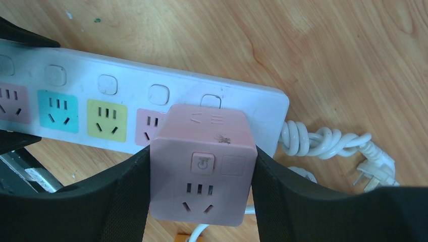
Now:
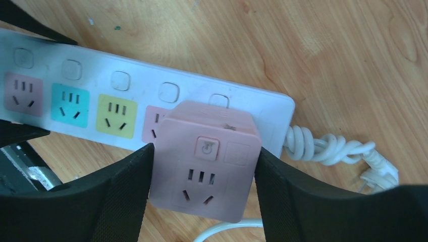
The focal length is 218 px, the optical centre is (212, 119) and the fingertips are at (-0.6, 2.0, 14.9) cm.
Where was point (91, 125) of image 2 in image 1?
[82, 130]
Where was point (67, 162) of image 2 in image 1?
[62, 161]
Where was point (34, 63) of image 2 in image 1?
[15, 70]
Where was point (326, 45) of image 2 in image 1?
[316, 22]
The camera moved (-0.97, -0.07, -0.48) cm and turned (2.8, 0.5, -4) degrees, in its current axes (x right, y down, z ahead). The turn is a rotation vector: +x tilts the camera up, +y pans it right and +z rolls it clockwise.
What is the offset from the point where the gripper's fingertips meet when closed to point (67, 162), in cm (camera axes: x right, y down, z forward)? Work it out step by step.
Same point in image 1: (62, 161)
Lens distortion: small
With the camera's turn undone = (62, 161) rotated by (-2.8, -0.5, 4) degrees = (55, 162)
Parallax in x = 55 - 67 = -12 px
Pixels from centre = 55 - 212 = -157 px
Depth = (focal length · move right - pixels from centre · move ahead) / parallax = (218 · (-0.97) - (-157) · (-0.48)) / (-12) = (-211.46 - 75.36) / (-12) = -286.82 / (-12) = 23.9 cm
Right of the camera ≈ -16.1 cm
Down from the camera ≈ 4.7 cm
From the fingertips = (right, down, depth) - fingertips = (-16.1, 4.7, 23.9) - (-0.6, 2.0, 14.9) = (-15.5, 2.7, 9.0) cm
If I closed now, would that point be between the fingertips? no
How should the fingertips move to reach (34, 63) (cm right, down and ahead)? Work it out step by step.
Same point in image 1: (15, 70)
Lens distortion: small
With the camera's turn undone = (15, 70) rotated by (-2.8, -0.5, 4) degrees = (17, 67)
Parallax in x = 17 - 34 = -17 px
Pixels from centre = 17 - 212 = -195 px
Depth = (focal length · move right - pixels from centre · move ahead) / parallax = (218 · (-0.97) - (-195) · (-0.48)) / (-17) = (-211.46 - 93.6) / (-17) = -305.06 / (-17) = 17.9 cm
Right of the camera ≈ -14.8 cm
Down from the camera ≈ -4.7 cm
From the fingertips = (right, down, depth) - fingertips = (-14.8, -4.7, 17.9) - (-0.6, 2.0, 14.9) = (-14.2, -6.7, 3.0) cm
If I closed now, would that point be between the fingertips? no
